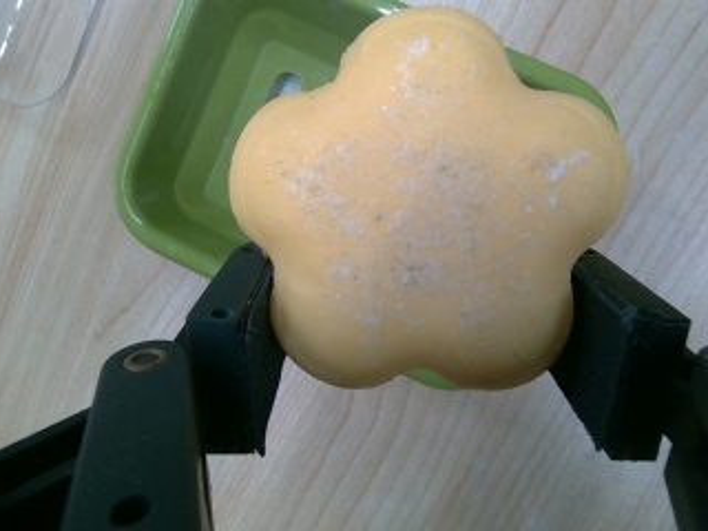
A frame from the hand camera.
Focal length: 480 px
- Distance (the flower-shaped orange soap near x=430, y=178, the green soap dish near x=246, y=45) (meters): 0.115
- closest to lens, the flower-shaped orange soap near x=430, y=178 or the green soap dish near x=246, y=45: flower-shaped orange soap
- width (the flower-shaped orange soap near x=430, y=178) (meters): 0.055
